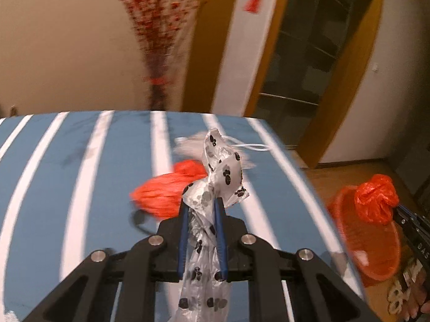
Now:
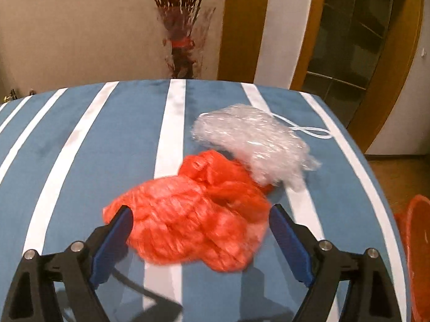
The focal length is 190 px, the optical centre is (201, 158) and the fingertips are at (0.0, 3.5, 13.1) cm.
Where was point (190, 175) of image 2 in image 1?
[180, 172]
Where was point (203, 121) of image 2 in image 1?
[183, 143]
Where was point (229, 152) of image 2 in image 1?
[200, 161]
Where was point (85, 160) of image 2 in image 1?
[104, 168]
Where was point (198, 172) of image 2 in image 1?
[184, 171]
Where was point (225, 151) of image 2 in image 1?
[197, 160]
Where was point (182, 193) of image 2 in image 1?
[178, 181]
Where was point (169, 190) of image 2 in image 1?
[171, 180]
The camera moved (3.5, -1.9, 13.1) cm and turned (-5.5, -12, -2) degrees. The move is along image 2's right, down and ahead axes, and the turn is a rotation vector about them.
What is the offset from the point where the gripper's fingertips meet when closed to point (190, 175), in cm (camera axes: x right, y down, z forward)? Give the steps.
In image 1: (180, 172)
Lens distortion: small
Without the rotation = (180, 172) rotated by (5.5, 12, 2) degrees = (220, 154)
Shift in x = 220 − 190 = 30 px
Pixels from centre = 220 − 201 = 19 px
Depth = (focal length × move right − pixels from centre × move ahead) / shift = (190 × 3.5 − 19 × 13.1) / 30 = (665 − 248.9) / 30 = 416.1 / 30 = 13.9 cm
Right of the camera = (x − centre x) × depth / focal length = (190 − 201) × 13.9 / 190 = -0.8 cm
Down from the camera = (y − centre y) × depth / focal length = (175 − 158) × 13.9 / 190 = 1.2 cm
Offset = (right, down, depth) − fingertips = (-0.8, 1.2, 13.9) − (0.0, 3.5, 13.1) = (-0.8, -2.3, 0.8) cm
Would the fingertips close on that exact spot? no
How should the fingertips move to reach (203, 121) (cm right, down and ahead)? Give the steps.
In image 1: (183, 143)
Lens distortion: small
Without the rotation = (183, 143) rotated by (5.5, 12, 2) degrees = (224, 124)
Shift in x = 224 − 203 = 21 px
Pixels from centre = 224 − 201 = 23 px
Depth = (focal length × move right − pixels from centre × move ahead) / shift = (190 × 3.5 − 23 × 13.1) / 21 = (665 − 301.3) / 21 = 363.7 / 21 = 17.3 cm
Right of the camera = (x − centre x) × depth / focal length = (203 − 201) × 17.3 / 190 = 0.2 cm
Down from the camera = (y − centre y) × depth / focal length = (121 − 158) × 17.3 / 190 = -3.4 cm
Offset = (right, down, depth) − fingertips = (0.2, -3.4, 17.3) − (0.0, 3.5, 13.1) = (0.2, -6.9, 4.2) cm
Would the fingertips close on that exact spot? no
